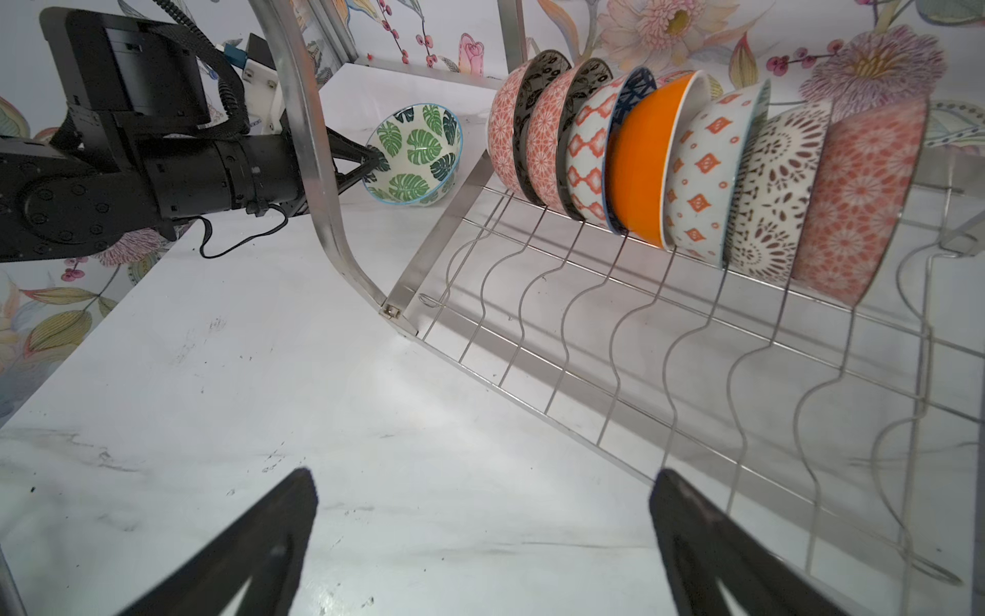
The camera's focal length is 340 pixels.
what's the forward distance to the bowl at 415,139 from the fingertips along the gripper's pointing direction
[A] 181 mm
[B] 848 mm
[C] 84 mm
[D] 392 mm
D
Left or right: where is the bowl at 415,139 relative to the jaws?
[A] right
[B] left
B
